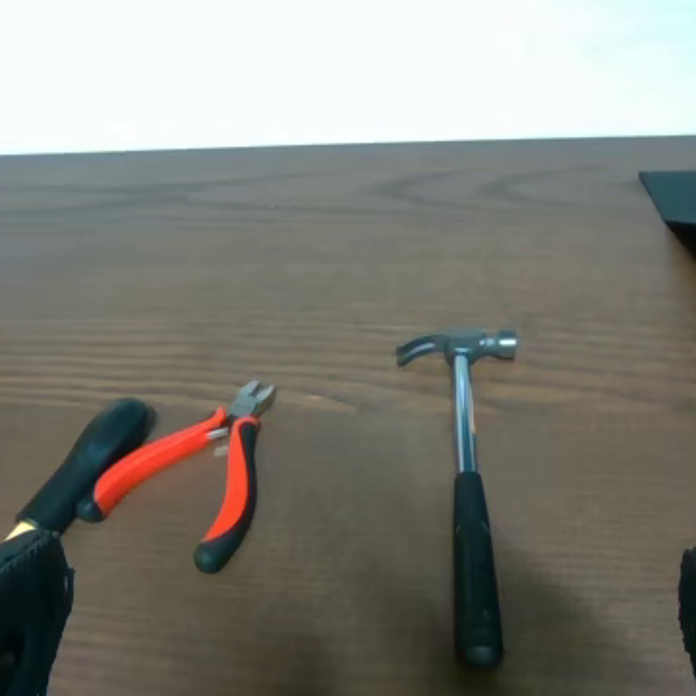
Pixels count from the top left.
The black grip near (478,615) lies roughly 15.5 centimetres from the fingertips.
The forward distance from the fingertips along the gripper's pointing direction to the hammer is 24.3 centimetres.
Measured sideways from the fingers, the position of the hammer is 4.8 centimetres to the right.
